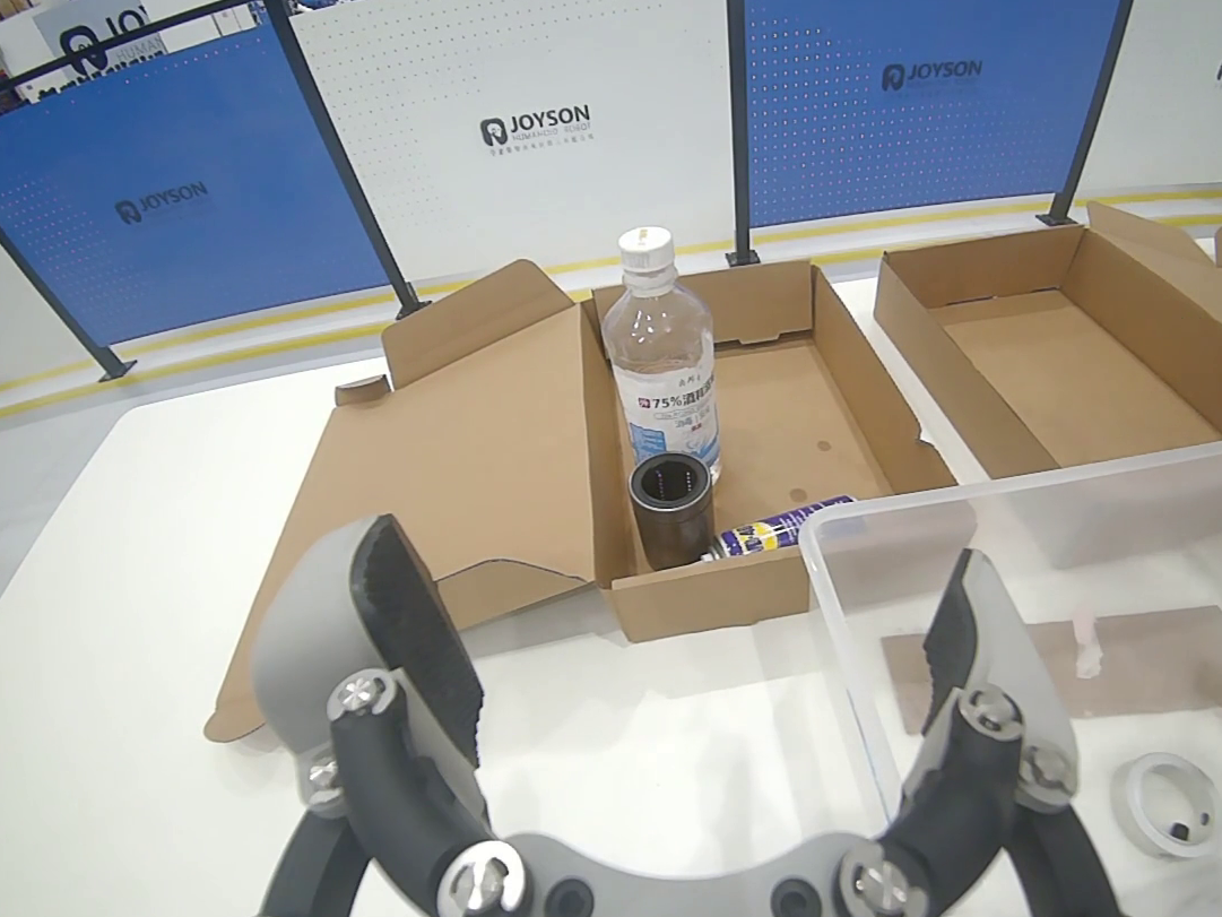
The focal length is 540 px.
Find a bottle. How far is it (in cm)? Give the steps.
Pixel: (660, 353)
Edges: (644, 227), (671, 452)
Size in pixels = √((671 − 644)² + (452 − 227)²) = 227 px
Actual size ≈ 13.3 cm
Depth = focal length × actual size ÷ size in pixels = 540 × 13.3 ÷ 227 = 31.6 cm
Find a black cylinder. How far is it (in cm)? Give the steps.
Pixel: (669, 507)
Edges: (634, 518), (713, 500)
Size in pixels = √((713 − 634)² + (518 − 500)²) = 81 px
Actual size ≈ 4.9 cm
Depth = focal length × actual size ÷ size in pixels = 540 × 4.9 ÷ 81 = 32.7 cm
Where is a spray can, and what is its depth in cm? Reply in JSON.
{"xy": [771, 530], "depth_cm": 33.2}
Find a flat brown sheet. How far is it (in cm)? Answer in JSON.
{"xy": [1158, 656], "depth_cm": 30.3}
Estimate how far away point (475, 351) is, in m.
0.503
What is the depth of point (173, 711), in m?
0.339
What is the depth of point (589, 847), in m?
0.274
